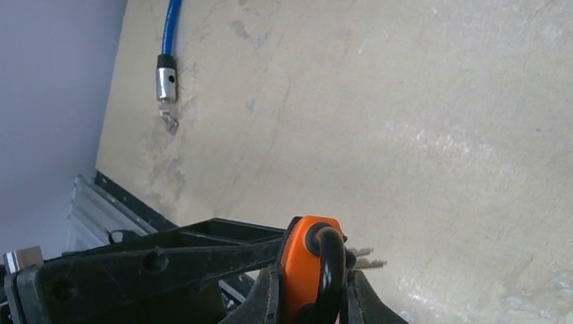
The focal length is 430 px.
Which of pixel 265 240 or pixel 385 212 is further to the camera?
pixel 385 212

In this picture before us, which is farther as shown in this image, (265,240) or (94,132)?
(94,132)

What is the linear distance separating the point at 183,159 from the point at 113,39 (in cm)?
30.1

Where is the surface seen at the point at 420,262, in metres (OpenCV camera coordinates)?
(0.110, 0.082, 0.339)

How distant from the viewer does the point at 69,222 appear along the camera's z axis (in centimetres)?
77.9

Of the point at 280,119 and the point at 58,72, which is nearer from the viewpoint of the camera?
the point at 280,119

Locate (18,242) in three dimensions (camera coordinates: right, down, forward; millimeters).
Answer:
(-439, 133, 730)

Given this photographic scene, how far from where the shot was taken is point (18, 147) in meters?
0.691

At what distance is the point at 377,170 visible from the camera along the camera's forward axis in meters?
0.373

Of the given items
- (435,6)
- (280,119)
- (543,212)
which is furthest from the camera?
(280,119)

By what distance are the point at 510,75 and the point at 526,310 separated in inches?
6.67

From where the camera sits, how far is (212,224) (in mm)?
233

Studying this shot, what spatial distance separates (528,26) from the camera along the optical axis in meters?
0.299

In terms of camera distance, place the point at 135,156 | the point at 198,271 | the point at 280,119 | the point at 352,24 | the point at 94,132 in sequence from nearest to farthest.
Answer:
the point at 198,271, the point at 352,24, the point at 280,119, the point at 135,156, the point at 94,132

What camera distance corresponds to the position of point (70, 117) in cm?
73.0

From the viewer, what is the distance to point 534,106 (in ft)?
0.953

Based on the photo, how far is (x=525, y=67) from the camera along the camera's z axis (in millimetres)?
298

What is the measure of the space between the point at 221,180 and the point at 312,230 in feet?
1.269

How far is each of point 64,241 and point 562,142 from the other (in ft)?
2.577

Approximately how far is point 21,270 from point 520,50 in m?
0.323

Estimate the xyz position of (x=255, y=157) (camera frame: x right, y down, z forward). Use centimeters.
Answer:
(-3.3, -0.4, 48.1)

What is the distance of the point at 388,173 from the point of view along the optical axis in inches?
14.39

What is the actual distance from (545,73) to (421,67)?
96mm
